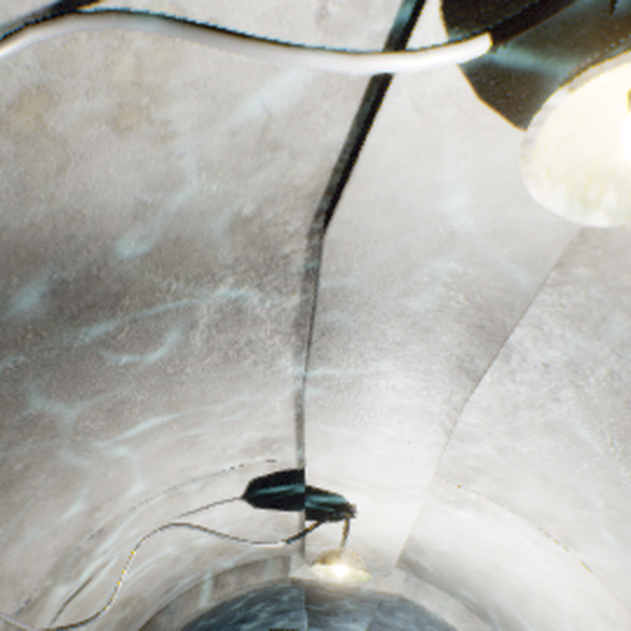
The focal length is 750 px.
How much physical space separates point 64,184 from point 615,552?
11.7ft

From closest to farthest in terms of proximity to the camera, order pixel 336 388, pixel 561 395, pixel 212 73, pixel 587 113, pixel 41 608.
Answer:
1. pixel 587 113
2. pixel 212 73
3. pixel 561 395
4. pixel 336 388
5. pixel 41 608

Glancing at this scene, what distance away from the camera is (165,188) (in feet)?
8.59

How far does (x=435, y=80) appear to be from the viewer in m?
2.25

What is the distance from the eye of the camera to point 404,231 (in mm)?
2776

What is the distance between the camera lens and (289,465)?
5.07 meters

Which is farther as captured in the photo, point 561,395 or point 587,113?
point 561,395

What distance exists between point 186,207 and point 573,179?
1.38 meters

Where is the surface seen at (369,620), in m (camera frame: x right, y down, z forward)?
(0.67, 3.81, 8.90)

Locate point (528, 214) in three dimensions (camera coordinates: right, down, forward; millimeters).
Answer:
(681, -299, 2632)

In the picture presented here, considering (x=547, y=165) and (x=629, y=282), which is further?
(x=629, y=282)

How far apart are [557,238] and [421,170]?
552mm

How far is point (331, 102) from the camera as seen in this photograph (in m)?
2.46

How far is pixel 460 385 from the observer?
364cm

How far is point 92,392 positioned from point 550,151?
8.02 ft

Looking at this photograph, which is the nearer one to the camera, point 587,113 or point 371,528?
point 587,113

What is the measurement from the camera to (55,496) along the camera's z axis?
4.00 meters

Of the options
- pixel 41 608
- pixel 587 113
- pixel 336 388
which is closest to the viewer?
pixel 587 113

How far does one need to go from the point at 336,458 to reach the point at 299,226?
2.06 meters

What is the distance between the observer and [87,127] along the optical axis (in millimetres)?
2238

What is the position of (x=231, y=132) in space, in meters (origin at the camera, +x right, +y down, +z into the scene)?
(-0.28, -0.55, 2.49)

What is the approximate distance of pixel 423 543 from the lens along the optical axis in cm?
607

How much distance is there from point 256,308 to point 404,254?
0.82m
